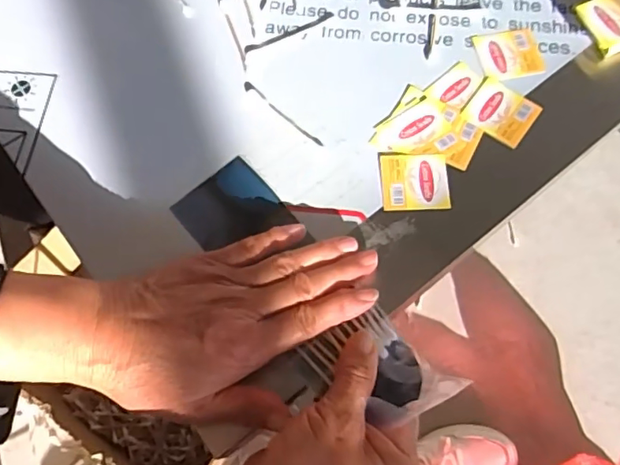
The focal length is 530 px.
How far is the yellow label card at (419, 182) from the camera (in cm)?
35.4
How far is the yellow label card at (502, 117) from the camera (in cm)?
37.0
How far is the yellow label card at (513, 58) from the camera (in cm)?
38.7
